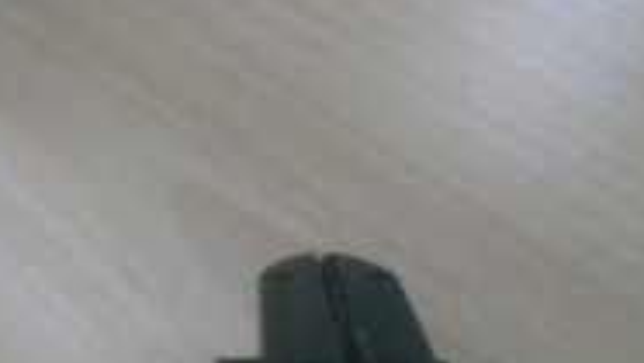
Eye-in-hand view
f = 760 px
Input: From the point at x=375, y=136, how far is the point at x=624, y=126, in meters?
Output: Somewhere around 0.06 m.
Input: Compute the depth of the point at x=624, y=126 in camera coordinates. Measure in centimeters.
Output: 18 cm from the camera.
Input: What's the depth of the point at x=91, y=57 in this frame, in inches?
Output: The depth is 6 in.
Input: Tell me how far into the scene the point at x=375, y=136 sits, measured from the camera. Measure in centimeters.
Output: Its depth is about 17 cm.
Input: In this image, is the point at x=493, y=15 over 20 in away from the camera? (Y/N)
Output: N
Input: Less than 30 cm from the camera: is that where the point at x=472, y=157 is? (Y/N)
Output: Y
